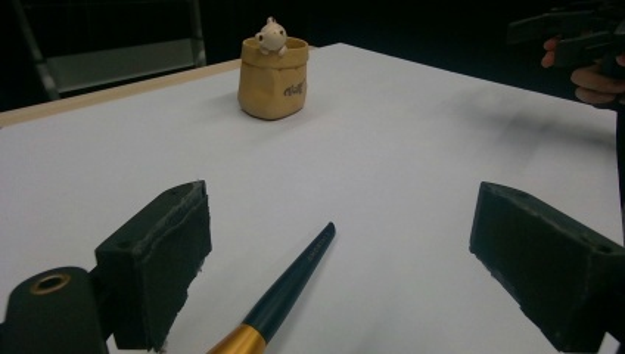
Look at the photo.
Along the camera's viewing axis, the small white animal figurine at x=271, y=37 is 31.7 centimeters out.
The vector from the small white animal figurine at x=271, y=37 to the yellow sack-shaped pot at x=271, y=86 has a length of 5.1 centimeters.
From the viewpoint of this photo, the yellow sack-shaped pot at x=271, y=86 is 34.9 centimeters away.
